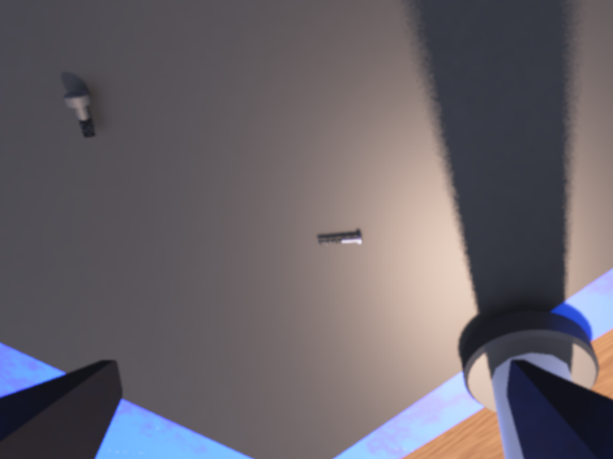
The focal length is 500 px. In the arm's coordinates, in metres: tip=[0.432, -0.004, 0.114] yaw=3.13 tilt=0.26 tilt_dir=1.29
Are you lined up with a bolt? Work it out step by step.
Bolt: pixel (342, 240)
Spot straight below the gripper: (363, 100)
Error right in the image: about -0.012 m
Error up in the image: about -0.087 m
Image right, in the arm's axes = (cos(yaw), sin(yaw)) = (cos(3.13), sin(3.13)) = (-1.000, 0.012)
Image up, in the arm's axes = (-sin(yaw), cos(yaw)) = (-0.012, -1.000)
Move = error right * image right + error up * image up = -0.012 * (-1.000, 0.012) + (-0.087) * (-0.012, -1.000) = (0.013, 0.087) m
Target = tip + move = (0.432, -0.004) + (0.013, 0.087) = (0.445, 0.083) m
Length of the move = sqrt(0.013^2 + 0.087^2) = 0.088 m
Lined up (within 0.02 m)? 0.088 >= 0.02, so no
